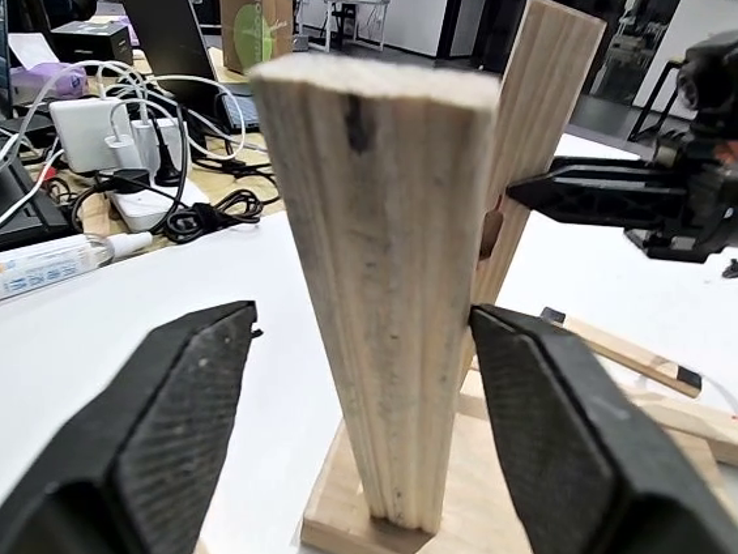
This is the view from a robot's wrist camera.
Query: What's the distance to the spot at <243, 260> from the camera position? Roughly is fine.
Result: 413 millimetres
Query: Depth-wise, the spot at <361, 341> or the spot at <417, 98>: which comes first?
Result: the spot at <417, 98>
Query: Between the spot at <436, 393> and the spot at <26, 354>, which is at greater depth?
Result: the spot at <26, 354>
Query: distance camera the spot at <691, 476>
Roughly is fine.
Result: 47 millimetres
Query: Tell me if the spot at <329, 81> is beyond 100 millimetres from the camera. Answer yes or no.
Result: no
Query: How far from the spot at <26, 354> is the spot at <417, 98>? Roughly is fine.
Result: 347 millimetres
